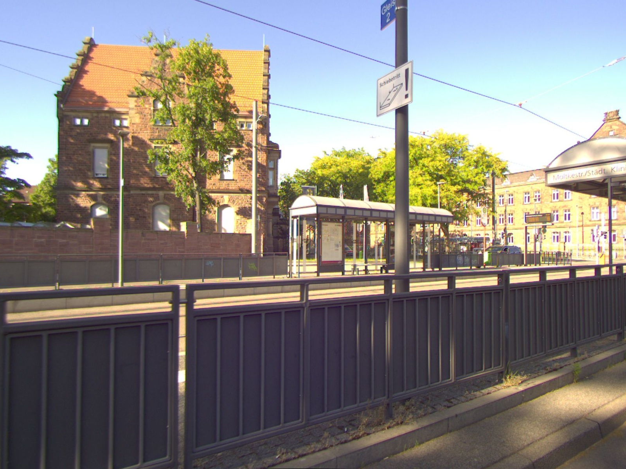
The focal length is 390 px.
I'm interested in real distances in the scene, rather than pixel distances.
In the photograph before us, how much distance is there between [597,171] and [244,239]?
20.9 m

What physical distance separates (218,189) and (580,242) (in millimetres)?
64427

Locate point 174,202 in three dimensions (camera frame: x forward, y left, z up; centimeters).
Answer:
(3228, 1171, 261)

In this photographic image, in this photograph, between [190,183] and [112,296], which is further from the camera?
[190,183]

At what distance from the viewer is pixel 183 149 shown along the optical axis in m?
27.4

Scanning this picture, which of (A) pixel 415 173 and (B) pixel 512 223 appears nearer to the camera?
(A) pixel 415 173

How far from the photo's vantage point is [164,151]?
2853 cm

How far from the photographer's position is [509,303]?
3571 mm

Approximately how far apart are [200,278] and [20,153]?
69.3 feet

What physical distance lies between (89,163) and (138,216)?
243 inches

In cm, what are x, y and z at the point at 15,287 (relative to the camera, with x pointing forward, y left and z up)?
(1061, 833, -142)

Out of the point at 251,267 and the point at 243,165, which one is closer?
the point at 251,267

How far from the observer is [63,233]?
18535 millimetres

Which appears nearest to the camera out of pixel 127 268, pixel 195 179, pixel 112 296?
pixel 112 296

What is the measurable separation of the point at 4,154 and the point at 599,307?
32.6m

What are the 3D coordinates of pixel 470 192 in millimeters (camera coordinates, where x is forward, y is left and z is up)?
(40311, -16306, 4180)

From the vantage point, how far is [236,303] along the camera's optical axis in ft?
31.8

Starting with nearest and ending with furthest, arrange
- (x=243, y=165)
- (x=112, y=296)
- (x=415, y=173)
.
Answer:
(x=112, y=296) < (x=243, y=165) < (x=415, y=173)

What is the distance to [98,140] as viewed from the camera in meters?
32.4

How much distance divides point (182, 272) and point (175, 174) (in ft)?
57.0

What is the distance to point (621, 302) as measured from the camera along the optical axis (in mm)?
5288

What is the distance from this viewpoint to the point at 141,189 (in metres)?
32.1

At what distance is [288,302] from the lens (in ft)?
32.3
